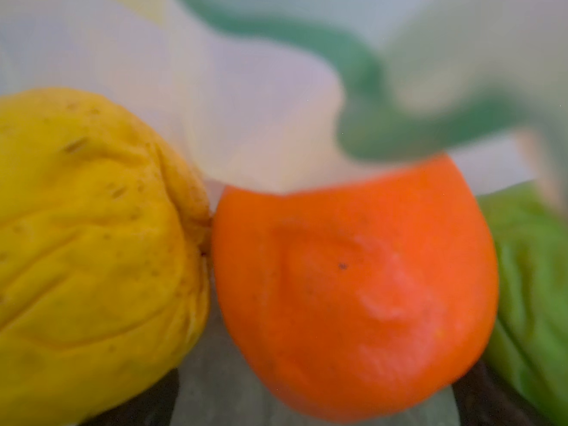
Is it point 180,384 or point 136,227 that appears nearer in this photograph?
point 136,227

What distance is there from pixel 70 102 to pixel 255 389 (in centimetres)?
9.8

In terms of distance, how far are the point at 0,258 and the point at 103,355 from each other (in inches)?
0.97

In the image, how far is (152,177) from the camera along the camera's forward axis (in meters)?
0.076

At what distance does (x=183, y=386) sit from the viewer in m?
0.107

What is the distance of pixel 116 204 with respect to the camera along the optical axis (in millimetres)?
68

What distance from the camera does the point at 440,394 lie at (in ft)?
0.362

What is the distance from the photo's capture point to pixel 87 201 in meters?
0.066

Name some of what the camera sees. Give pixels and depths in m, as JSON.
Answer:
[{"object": "wrinkled yellow fruit", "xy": [44, 260], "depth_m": 0.060}]

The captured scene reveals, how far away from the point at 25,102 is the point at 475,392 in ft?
0.425

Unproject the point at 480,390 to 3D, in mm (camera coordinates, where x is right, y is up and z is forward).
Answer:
(53, -45, 75)

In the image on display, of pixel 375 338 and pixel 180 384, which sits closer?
pixel 375 338

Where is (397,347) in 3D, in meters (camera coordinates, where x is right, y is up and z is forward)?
(0.026, -0.028, 0.065)

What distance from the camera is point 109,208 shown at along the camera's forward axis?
0.221 ft

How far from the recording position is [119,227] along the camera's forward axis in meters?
0.067

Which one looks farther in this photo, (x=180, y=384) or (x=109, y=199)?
(x=180, y=384)

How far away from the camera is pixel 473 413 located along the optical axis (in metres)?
0.080

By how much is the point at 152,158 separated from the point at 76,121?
1.7cm
